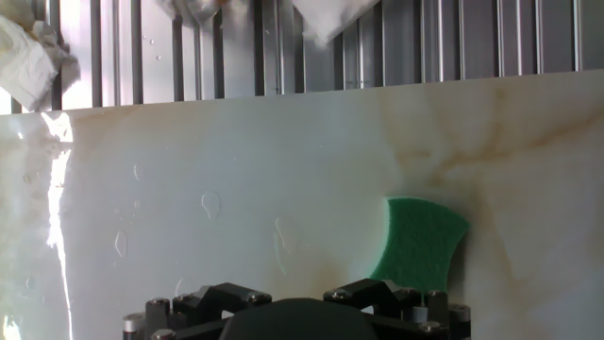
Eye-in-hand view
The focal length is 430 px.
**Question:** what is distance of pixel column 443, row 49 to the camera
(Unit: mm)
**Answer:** 429

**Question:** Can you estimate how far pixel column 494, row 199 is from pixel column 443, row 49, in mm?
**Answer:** 159

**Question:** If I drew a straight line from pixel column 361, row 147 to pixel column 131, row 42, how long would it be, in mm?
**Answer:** 249

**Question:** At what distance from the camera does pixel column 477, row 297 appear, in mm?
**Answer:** 428

